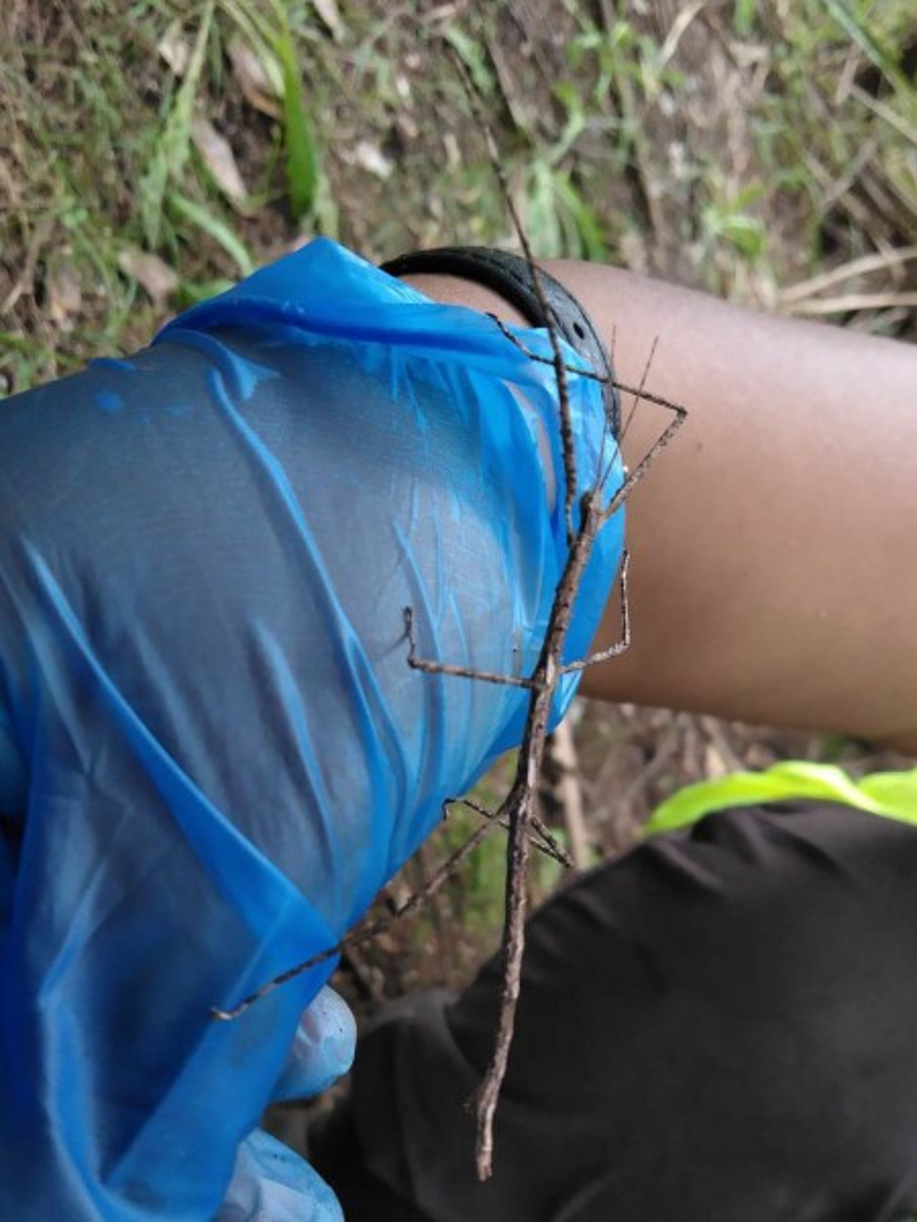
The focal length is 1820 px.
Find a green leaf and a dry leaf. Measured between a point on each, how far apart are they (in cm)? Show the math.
Green leaf: pixel (296, 129), depth ≈ 72.4 cm
Dry leaf: pixel (219, 159), depth ≈ 72.1 cm
Offset across the image ≈ 3.3 cm
Depth offset = 72.4 - 72.1 = 0.3 cm
Straight-line distance = sqrt(offset across the image^2 + depth offset^2) = sqrt(3.3^2 + 0.3^2) = 3.3 cm
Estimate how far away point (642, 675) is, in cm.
60.3
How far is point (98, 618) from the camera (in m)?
0.432
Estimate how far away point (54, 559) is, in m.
0.430
